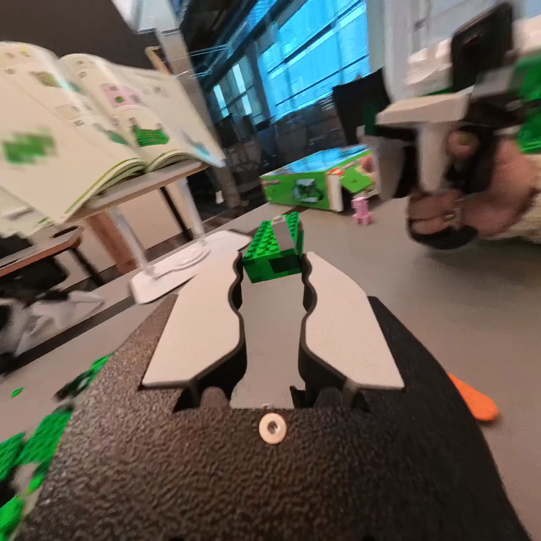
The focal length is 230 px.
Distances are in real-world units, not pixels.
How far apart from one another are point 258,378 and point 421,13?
482.7 cm

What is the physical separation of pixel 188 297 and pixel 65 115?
329 mm

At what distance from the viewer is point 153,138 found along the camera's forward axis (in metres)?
0.337

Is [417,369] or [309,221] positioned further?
[309,221]

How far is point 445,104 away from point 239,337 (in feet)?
0.627

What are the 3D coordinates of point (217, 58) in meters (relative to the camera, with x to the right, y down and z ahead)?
(-1.062, -4.289, 4.585)

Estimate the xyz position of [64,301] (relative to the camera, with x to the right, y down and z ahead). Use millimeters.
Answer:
(-339, 51, 374)

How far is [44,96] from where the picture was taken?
10.22 inches

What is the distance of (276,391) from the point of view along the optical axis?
17.4cm

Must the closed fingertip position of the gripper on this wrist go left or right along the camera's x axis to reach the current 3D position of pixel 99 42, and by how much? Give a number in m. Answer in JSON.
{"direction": "left", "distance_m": 0.267}

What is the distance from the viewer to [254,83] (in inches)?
190.33

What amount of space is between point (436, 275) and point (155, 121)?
431mm

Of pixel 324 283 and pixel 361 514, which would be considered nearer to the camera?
pixel 361 514

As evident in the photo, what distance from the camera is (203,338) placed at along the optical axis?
0.074 metres

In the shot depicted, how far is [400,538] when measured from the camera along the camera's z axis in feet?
0.120

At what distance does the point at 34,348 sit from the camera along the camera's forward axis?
1.164ft

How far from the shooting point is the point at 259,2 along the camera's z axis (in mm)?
3763

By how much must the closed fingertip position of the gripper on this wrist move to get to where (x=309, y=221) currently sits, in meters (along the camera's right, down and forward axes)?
(0.076, -0.086, 0.299)

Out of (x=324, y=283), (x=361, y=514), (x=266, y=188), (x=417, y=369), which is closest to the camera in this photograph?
(x=361, y=514)

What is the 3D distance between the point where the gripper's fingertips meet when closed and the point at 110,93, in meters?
0.381

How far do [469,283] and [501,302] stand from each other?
2.9 cm

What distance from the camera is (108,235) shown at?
208.6 cm

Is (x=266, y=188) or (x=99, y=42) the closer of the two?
(x=99, y=42)

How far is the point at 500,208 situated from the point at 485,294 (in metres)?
0.079

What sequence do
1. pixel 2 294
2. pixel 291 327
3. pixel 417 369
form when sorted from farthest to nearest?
1. pixel 2 294
2. pixel 291 327
3. pixel 417 369

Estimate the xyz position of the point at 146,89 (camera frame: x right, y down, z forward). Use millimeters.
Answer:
(-211, -307, 385)

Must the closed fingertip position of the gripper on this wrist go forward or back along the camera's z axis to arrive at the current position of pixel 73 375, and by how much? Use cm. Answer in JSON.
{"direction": "forward", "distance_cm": 12.4}
